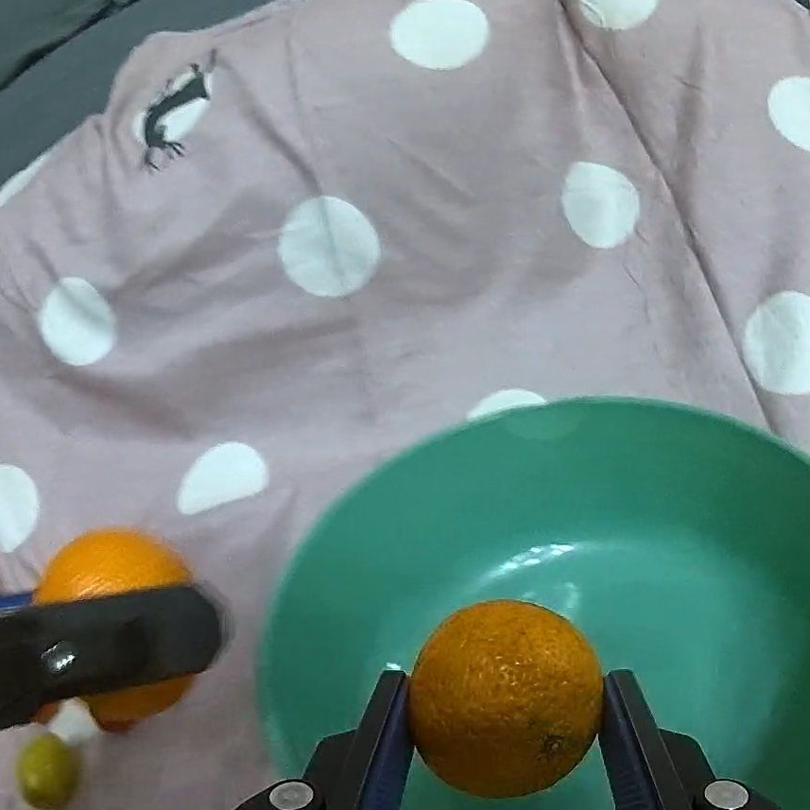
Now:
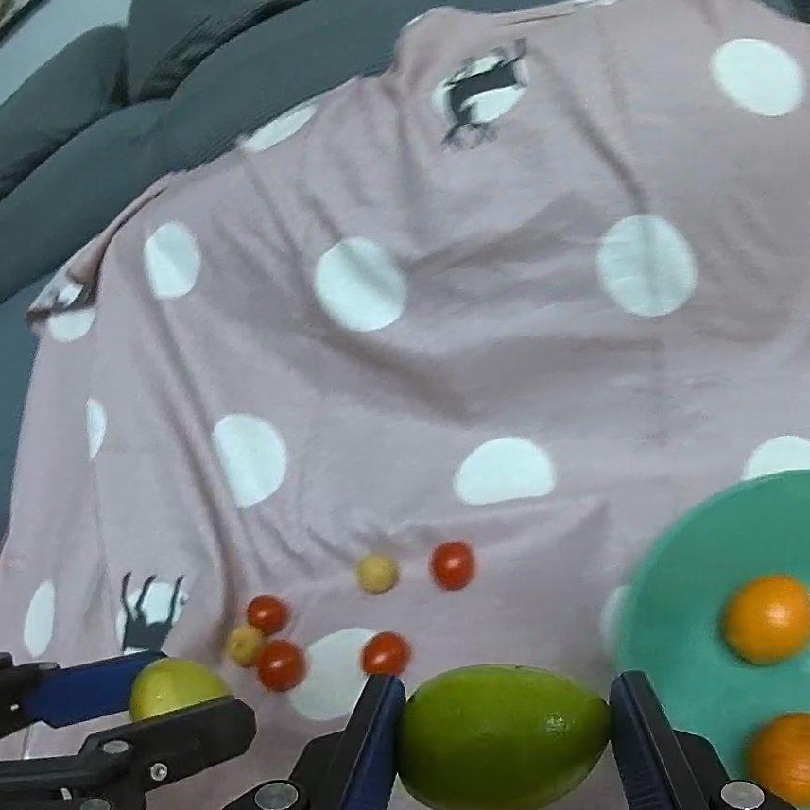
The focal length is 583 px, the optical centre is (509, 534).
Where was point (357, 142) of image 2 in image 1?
[71, 183]
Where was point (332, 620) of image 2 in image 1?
hidden
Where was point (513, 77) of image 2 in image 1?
[203, 90]
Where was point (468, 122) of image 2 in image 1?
[159, 143]
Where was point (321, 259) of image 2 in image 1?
[45, 302]
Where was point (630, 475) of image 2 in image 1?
[341, 460]
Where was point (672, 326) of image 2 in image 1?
[365, 301]
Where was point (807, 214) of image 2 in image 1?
[501, 158]
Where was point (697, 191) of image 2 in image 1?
[373, 160]
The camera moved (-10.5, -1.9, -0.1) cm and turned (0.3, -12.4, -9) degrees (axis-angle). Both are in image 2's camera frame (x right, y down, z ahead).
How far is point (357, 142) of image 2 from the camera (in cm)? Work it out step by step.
Match in image 1: (71, 183)
Lens distortion: too large to triangulate
Estimated depth ~ 34.7 cm
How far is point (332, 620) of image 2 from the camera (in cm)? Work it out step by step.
Match in image 1: hidden, so can't triangulate
Estimated depth ~ 37.2 cm
